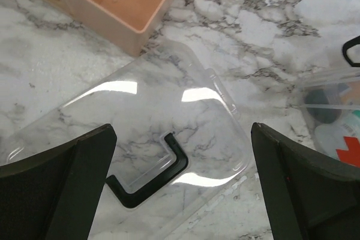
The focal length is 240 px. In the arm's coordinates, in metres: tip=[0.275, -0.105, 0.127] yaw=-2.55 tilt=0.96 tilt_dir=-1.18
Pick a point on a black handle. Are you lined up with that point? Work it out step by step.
Black handle: at (157, 182)
Going straight down, the gripper lands at: (158, 121)
Offset right in the image ≈ -0.003 m
Offset up in the image ≈ -0.060 m
Image right, in the arm's axes = (cos(yaw), sin(yaw)) = (cos(-2.55), sin(-2.55)) = (-0.830, -0.558)
Image up, in the arm's axes = (-sin(yaw), cos(yaw)) = (0.558, -0.830)
Move = offset right * image right + offset up * image up = -0.003 * (-0.830, -0.558) + (-0.060) * (0.558, -0.830) = (-0.031, 0.051) m
New position = tip + move = (0.275, -0.105) + (-0.031, 0.051) = (0.244, -0.054) m
Distance to move = sqrt((-0.031)^2 + 0.051^2) = 0.060 m
Lined up (within 0.02 m)? 0.060 >= 0.02, so no
